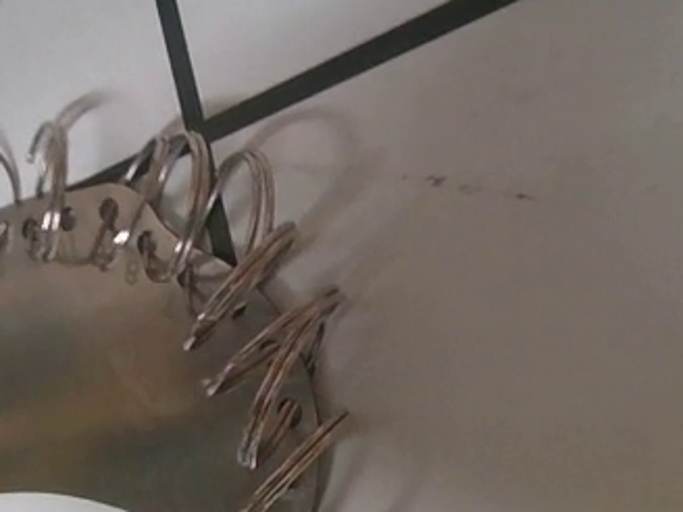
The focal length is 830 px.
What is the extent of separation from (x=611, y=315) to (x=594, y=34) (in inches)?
1.30

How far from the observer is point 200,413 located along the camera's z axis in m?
0.13

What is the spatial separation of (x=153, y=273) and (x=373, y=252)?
0.128ft

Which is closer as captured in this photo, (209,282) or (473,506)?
(473,506)

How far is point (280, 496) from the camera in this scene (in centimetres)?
11.9

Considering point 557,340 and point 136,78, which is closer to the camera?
point 557,340

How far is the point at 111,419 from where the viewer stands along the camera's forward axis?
0.14 meters

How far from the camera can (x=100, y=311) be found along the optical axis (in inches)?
5.39

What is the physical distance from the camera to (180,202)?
130mm

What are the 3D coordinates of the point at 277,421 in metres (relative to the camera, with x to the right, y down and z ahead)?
(-0.009, 0.024, 0.119)

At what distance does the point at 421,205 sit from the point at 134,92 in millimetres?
54

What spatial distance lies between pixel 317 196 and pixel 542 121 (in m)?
0.03

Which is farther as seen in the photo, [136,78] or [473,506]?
[136,78]

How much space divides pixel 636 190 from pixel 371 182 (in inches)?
1.33

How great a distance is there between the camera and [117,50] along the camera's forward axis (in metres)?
0.14

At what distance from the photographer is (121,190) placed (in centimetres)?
13.5

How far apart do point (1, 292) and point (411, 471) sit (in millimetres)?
85

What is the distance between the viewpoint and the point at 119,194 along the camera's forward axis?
13.5cm

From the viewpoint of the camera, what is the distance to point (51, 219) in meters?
0.14

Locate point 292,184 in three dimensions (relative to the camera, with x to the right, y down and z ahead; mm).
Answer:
(-7, -10, 121)

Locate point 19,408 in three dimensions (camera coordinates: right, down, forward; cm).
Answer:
(-6.0, 2.8, 14.6)
